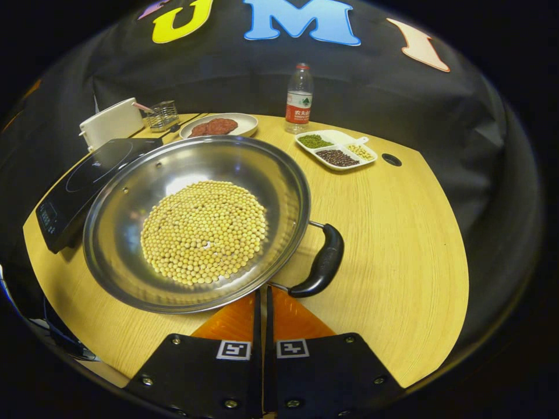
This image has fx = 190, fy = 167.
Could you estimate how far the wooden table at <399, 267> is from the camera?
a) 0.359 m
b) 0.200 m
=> b)
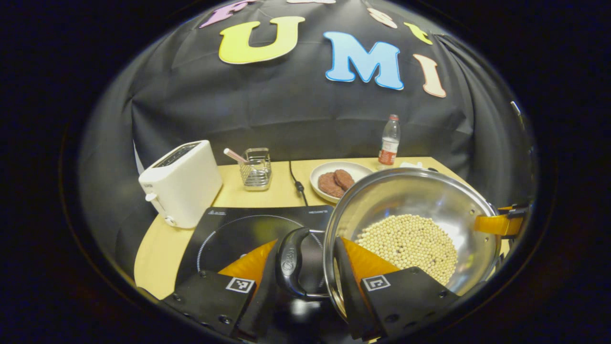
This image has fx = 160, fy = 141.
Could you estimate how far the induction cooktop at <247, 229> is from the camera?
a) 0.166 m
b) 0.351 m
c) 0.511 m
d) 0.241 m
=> d)
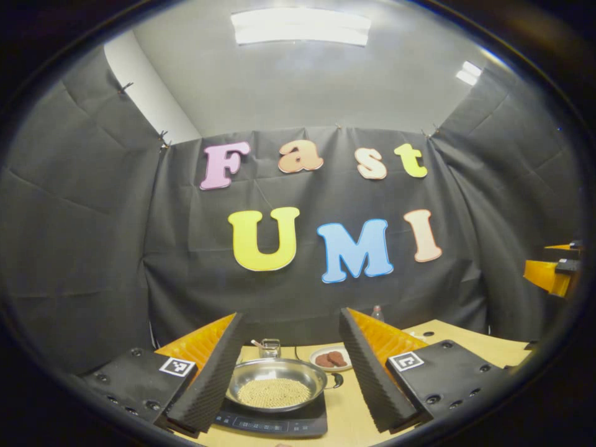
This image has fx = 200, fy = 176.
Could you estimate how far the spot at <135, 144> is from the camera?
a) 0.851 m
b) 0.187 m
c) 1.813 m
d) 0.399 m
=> a)
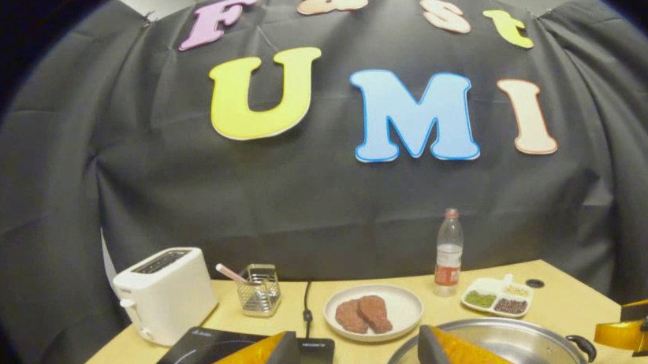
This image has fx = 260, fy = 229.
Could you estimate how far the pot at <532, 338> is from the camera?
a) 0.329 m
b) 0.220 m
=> b)
